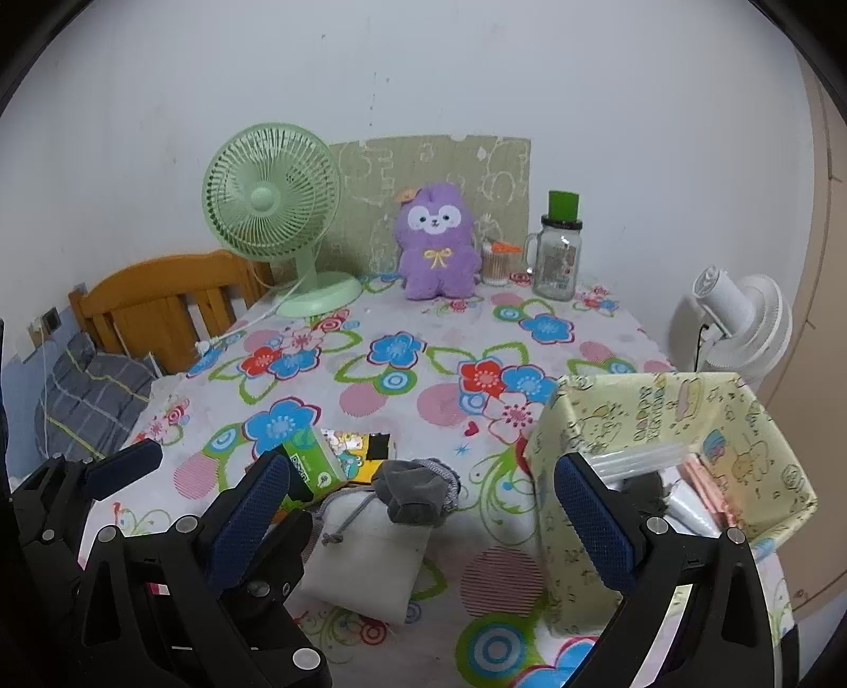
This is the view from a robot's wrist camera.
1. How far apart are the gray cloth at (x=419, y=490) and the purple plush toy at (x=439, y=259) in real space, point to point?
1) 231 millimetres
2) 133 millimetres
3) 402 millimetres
3) 402 millimetres
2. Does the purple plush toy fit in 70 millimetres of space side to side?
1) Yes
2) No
2) No
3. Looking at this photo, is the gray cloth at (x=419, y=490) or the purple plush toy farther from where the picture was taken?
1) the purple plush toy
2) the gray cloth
1) the purple plush toy
